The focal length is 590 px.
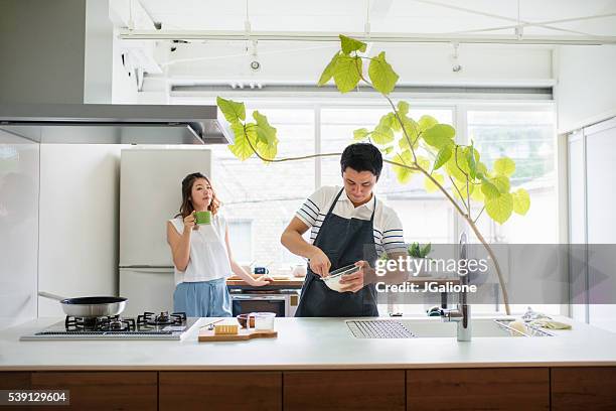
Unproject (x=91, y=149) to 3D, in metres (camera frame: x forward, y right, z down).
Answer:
(3.81, -1.41, -0.36)

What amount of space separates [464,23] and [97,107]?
362 cm

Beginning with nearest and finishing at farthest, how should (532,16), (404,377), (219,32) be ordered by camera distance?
(404,377)
(219,32)
(532,16)

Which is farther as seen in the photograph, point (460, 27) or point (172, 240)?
point (460, 27)

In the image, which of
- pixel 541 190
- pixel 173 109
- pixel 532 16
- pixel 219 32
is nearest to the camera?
pixel 173 109

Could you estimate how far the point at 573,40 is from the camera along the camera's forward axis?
399cm

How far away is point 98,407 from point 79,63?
4.47ft

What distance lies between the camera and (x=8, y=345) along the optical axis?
79.8 inches

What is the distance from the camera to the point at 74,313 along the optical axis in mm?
2273

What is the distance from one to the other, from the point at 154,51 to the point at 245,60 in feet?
2.62

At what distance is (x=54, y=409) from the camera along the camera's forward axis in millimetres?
1736

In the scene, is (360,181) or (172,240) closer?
(360,181)

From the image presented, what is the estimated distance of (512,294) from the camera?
2719 millimetres

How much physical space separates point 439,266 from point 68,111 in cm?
149

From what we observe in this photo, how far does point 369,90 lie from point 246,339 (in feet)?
12.4

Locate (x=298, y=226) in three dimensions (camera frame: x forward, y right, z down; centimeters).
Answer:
(271, -4, 10)

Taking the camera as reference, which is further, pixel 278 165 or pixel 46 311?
pixel 278 165

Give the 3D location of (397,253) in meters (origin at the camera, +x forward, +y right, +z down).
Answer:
(2.62, 0.40, 0.21)

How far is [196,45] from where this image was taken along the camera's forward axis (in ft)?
17.5

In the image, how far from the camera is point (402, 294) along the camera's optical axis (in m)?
2.32

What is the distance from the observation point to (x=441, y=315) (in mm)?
2342

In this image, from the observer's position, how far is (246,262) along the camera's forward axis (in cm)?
550

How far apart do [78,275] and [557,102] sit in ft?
14.4
